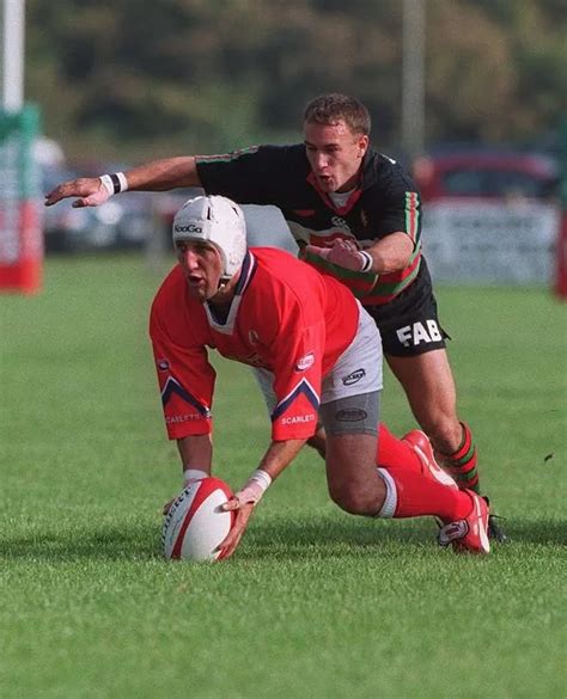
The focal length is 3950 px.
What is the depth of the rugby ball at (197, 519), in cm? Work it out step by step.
Edges: (201, 478), (201, 562)
True size ≈ 33.7 cm
Size in pixels = 562 - 478 = 84 px
Depth = focal length × true size / size in pixels = 3950 × 33.7 / 84 = 1584.7 cm
